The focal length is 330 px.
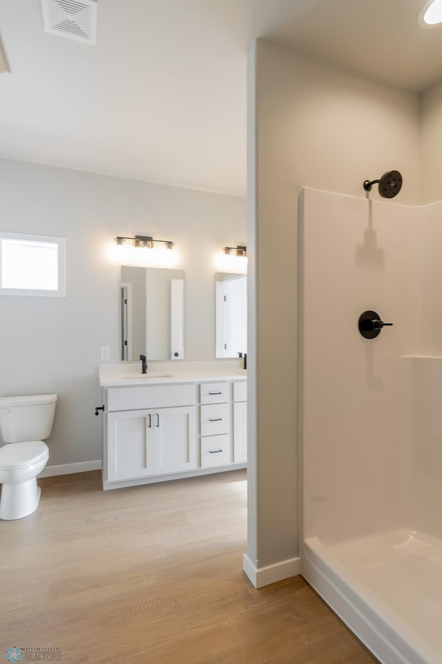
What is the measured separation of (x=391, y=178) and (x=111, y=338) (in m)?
2.46

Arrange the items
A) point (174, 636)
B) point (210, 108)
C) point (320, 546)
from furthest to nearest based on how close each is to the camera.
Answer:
point (210, 108)
point (320, 546)
point (174, 636)

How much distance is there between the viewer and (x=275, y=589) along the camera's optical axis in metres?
1.57

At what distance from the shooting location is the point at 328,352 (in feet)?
5.52

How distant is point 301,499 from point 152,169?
2.77 metres

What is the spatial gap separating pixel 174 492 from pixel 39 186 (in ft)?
8.96

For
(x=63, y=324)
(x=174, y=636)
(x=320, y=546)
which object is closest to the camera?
(x=174, y=636)

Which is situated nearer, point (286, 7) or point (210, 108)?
point (286, 7)

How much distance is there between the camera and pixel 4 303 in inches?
108

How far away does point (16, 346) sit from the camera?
276 cm

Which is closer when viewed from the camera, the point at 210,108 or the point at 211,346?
the point at 210,108

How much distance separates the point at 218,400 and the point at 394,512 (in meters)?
1.46

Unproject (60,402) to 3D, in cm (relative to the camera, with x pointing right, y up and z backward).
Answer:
(-139, -61, -289)

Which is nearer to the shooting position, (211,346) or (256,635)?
(256,635)

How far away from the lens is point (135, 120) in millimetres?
2236

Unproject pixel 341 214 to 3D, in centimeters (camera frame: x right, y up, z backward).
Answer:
(61, 59, -170)

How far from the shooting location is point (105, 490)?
2.60 meters

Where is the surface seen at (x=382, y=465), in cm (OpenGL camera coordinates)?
(86, -71, -179)

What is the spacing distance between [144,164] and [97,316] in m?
1.37

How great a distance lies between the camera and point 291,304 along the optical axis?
165 centimetres

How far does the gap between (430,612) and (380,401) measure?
87 cm

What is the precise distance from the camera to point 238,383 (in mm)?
2914

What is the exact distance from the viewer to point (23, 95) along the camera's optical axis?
2.00 metres
